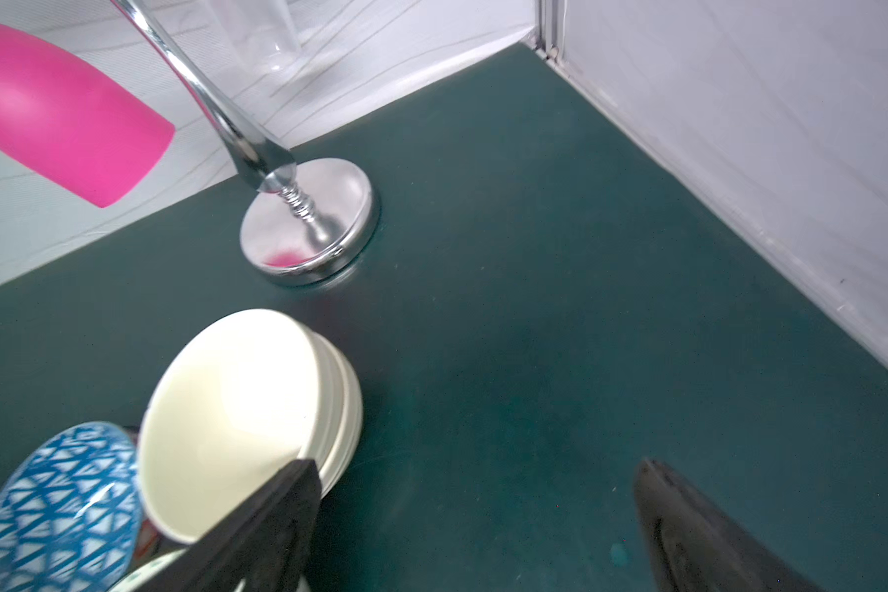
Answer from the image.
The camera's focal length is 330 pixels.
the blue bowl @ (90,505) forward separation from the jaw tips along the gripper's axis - 6 centimetres
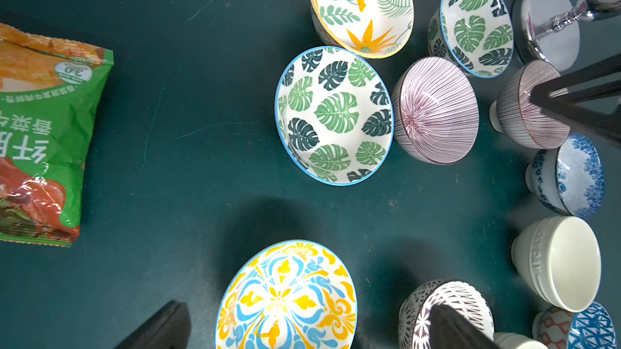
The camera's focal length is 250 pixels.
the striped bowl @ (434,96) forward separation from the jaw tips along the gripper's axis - 25 centimetres
